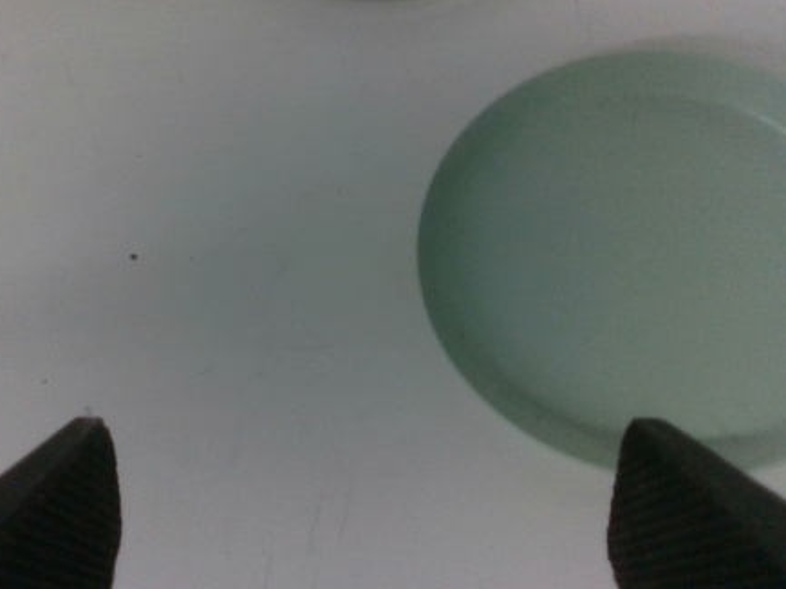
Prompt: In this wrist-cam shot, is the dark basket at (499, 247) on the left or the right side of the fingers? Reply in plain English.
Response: I can't see the dark basket here.

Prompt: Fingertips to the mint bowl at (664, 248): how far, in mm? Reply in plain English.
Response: The gap between the jaw tips and the mint bowl at (664, 248) is about 265 mm.

